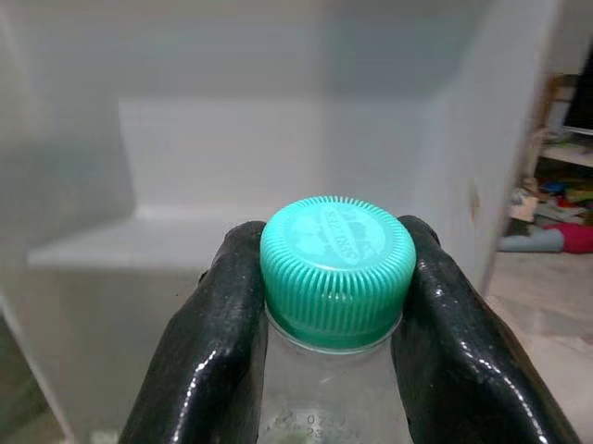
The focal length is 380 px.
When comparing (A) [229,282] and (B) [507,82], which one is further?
(B) [507,82]

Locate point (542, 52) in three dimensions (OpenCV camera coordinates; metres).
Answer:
(0.114, -0.077, 0.172)

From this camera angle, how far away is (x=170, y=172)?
31.1cm

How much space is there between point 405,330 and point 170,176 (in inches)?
10.82

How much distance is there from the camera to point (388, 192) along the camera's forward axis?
0.951ft

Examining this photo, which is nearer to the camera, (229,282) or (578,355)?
(229,282)

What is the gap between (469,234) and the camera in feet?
0.770

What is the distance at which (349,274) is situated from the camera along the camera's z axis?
0.066m

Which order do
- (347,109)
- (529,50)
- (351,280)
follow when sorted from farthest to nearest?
(347,109)
(529,50)
(351,280)

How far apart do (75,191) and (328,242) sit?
0.315 metres

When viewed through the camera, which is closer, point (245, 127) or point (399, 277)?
point (399, 277)

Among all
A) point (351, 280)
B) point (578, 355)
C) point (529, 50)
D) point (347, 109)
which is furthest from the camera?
point (578, 355)

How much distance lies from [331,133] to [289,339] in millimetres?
220

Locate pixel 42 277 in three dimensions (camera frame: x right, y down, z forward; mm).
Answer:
(-205, 47, 299)

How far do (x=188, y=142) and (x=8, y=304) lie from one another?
0.192 metres

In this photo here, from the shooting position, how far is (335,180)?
0.292 meters

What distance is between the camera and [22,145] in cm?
28.5

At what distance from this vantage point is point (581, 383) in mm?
889

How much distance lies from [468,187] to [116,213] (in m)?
0.284

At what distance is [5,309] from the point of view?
0.296 metres

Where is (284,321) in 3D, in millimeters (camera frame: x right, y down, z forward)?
(-2, 20, 73)

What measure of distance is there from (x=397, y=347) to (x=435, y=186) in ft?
0.682

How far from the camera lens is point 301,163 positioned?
29.0 cm
